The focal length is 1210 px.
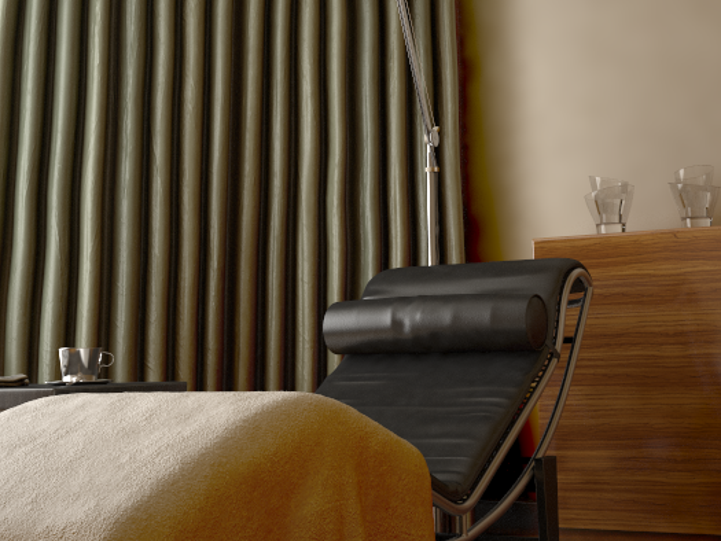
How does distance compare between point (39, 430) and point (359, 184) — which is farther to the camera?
point (359, 184)

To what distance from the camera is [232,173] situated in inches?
156

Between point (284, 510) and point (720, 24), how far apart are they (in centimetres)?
252

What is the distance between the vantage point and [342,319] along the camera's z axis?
3.06 meters

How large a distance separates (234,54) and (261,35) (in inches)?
4.6

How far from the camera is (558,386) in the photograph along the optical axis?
356 centimetres

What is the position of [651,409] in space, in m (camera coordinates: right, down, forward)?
(0.81, 0.38, 3.41)

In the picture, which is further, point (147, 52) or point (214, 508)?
point (147, 52)

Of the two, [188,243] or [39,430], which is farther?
[188,243]

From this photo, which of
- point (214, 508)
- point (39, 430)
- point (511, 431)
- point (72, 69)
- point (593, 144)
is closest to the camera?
point (214, 508)

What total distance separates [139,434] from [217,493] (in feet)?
0.71

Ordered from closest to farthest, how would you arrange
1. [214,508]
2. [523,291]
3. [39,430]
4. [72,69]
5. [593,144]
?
[214,508] < [39,430] < [523,291] < [72,69] < [593,144]

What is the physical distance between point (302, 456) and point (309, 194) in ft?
6.75

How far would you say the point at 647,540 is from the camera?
3.44 metres

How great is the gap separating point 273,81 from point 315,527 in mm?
2248

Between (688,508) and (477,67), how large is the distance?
1690 mm

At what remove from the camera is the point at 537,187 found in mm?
4107

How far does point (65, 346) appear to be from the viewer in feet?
12.2

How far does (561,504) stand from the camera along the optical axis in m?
3.55

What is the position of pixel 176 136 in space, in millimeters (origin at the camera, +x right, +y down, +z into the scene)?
(-586, -427, 3908)

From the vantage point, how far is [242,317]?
3.89 meters

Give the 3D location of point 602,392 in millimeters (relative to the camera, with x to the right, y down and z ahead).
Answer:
(684, 341, 3491)

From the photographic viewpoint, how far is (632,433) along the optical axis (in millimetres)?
3440
